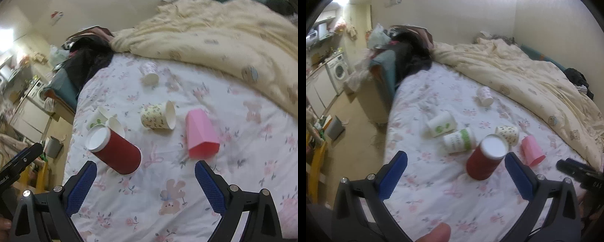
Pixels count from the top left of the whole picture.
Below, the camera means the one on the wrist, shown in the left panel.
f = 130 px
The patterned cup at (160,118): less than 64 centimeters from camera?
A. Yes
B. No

A.

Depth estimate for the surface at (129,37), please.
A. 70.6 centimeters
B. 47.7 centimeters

A.

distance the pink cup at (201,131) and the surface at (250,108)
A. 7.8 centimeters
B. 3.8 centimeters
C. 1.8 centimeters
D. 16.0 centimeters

D.

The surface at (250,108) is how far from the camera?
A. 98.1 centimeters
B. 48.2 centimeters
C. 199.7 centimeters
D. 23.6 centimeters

D.

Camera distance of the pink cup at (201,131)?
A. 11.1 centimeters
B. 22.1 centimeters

B.

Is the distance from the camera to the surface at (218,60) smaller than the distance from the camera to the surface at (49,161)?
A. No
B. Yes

B.

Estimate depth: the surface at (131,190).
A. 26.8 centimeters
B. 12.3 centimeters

A.

